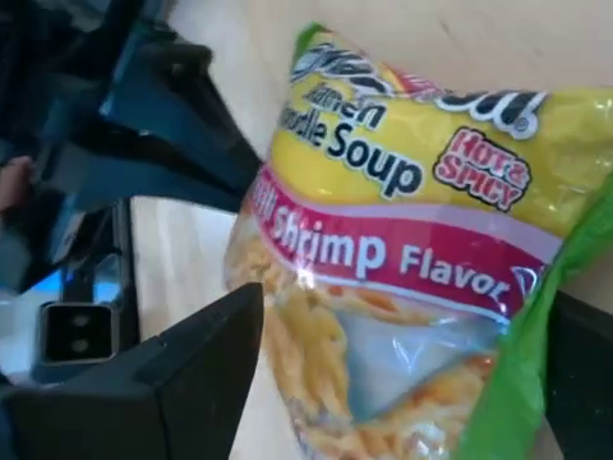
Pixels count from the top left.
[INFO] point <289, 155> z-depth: 0.11 meters
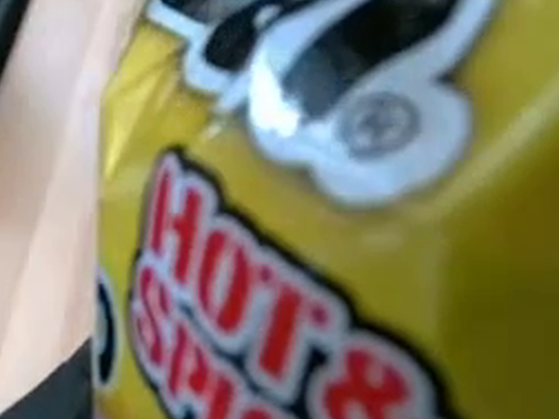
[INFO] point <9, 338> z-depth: 0.23 meters
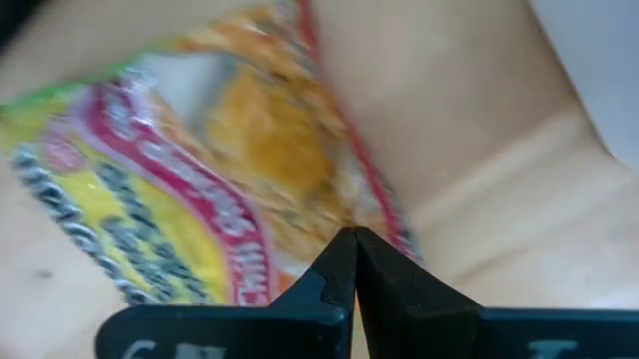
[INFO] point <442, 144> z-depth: 0.13 meters
